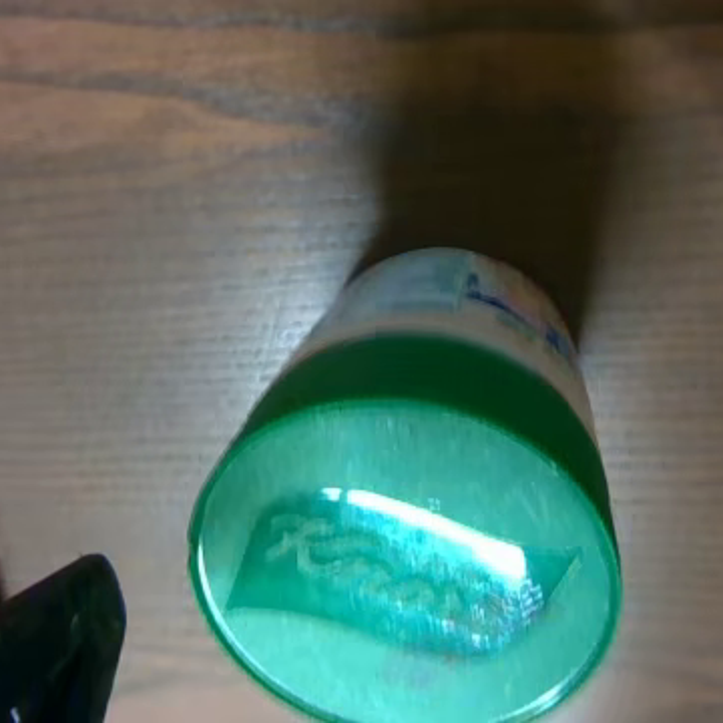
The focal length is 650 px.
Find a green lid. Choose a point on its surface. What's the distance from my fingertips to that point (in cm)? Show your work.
Where the fingertips would meet: pixel (432, 598), depth ≈ 9.5 cm
Green lid: pixel (406, 559), depth ≈ 9.5 cm
Ahead = object depth - fingertip depth = 9.5 - 9.5 = 0.0 cm
Right of the fingertips ≈ -0.4 cm
Down from the fingertips ≈ -0.5 cm
Total distance = sqrt(ahead^2 + right^2 + down^2) = sqrt(0.0^2 + (-0.4)^2 + (-0.5)^2) = 0.6 cm
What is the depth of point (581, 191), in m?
0.15
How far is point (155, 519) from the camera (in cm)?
20.4
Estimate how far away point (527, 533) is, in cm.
9.2
